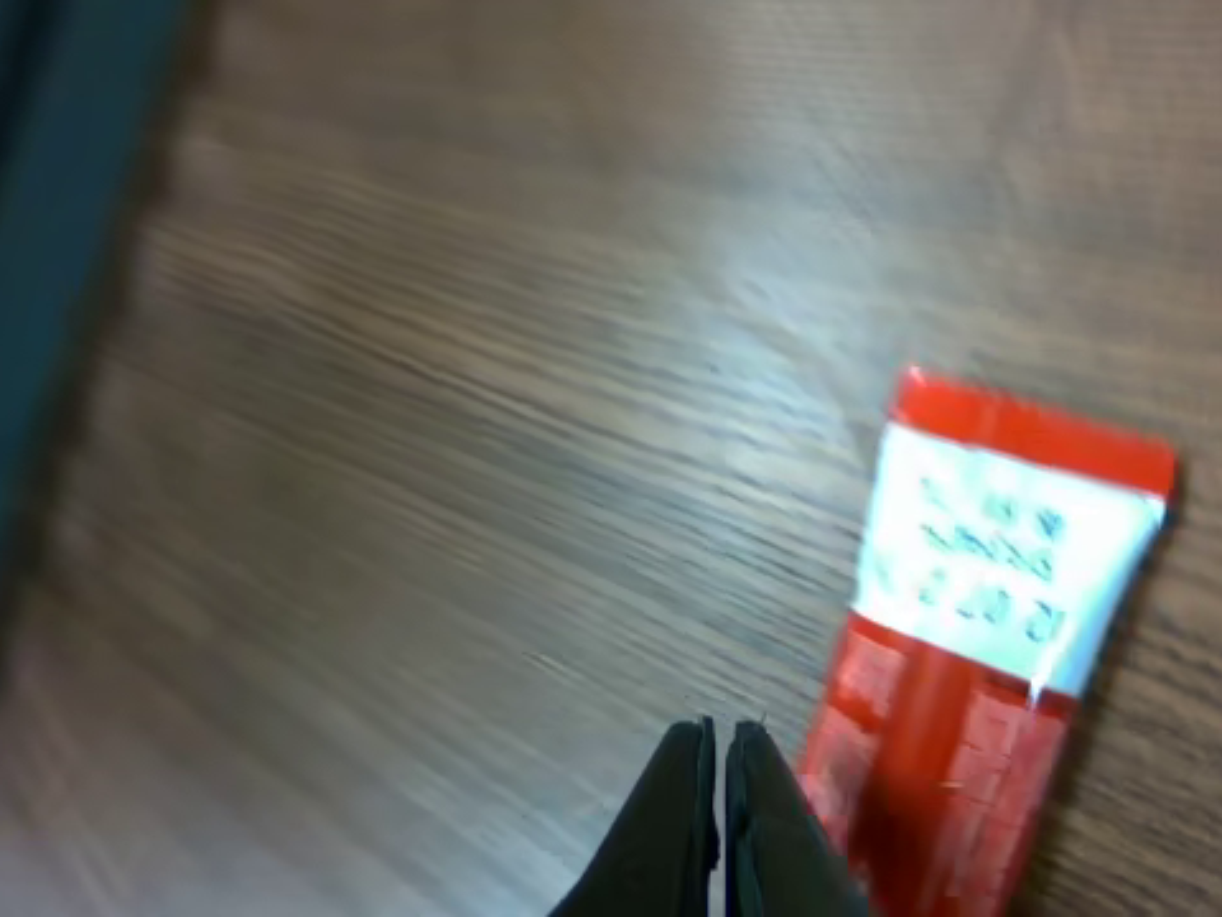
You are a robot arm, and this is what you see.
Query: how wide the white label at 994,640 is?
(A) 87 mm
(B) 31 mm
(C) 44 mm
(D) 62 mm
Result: (B) 31 mm
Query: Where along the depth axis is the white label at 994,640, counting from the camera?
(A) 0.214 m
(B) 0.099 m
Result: (B) 0.099 m
